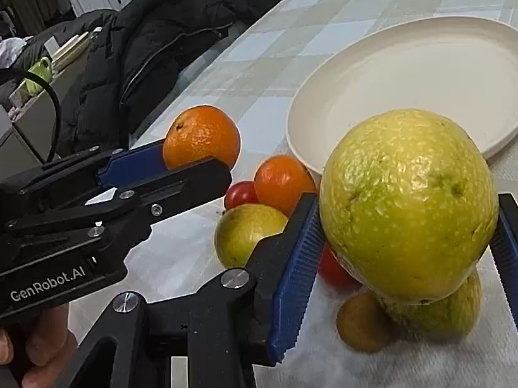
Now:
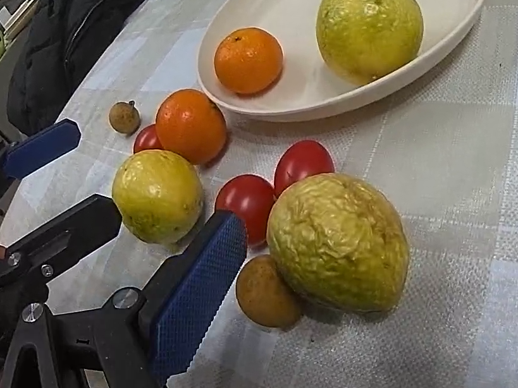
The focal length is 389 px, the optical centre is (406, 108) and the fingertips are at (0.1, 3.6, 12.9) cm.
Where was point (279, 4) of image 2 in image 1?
[356, 81]
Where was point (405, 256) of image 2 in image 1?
[480, 295]
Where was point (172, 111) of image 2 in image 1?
[273, 173]
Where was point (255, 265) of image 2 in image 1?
[355, 298]
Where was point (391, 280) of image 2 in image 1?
[471, 312]
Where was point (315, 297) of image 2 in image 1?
[411, 321]
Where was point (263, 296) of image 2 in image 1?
[358, 323]
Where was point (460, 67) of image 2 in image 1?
[516, 152]
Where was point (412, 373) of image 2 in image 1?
out of view
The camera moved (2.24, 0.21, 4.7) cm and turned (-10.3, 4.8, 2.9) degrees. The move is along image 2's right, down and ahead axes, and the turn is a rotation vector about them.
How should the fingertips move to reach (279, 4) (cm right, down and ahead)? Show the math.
Same point in image 1: (356, 81)
Lens distortion: too large to triangulate
Depth by eye ≈ 28.7 cm
Right of the camera ≈ -9.9 cm
Down from the camera ≈ -8.3 cm
From the fingertips = (right, down, depth) − fingertips = (-9.9, -8.3, 28.7) − (0.1, 3.6, 12.9) = (-10.0, -11.9, 15.8) cm
Between the fingers? no
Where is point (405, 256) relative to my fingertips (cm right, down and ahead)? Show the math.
Same point in image 1: (480, 295)
Lens distortion: too large to triangulate
Depth by eye ≈ 12.3 cm
Right of the camera ≈ 0.0 cm
Down from the camera ≈ 4.9 cm
From the fingertips = (right, down, depth) − fingertips = (0.0, 4.9, 12.3) − (0.1, 3.6, 12.9) = (-0.1, 1.3, -0.6) cm
Between the fingers? maybe
